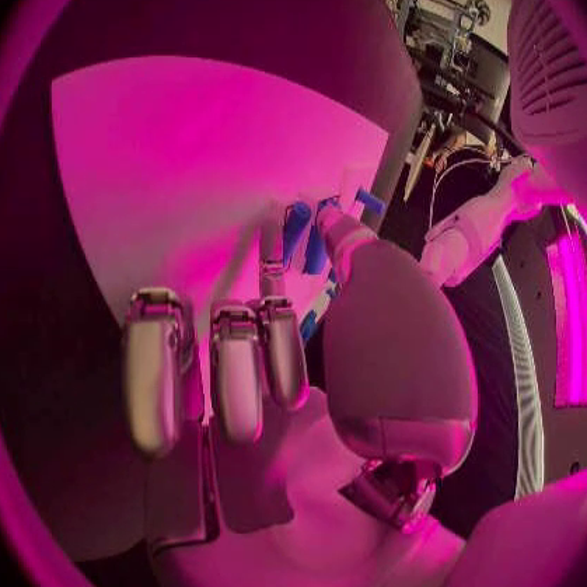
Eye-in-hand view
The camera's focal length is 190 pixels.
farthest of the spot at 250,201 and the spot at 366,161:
The spot at 366,161.
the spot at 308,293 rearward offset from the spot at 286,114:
199 millimetres.
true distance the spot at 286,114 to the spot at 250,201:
51 millimetres.
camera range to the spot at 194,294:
113 millimetres.
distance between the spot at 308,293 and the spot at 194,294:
205 millimetres.
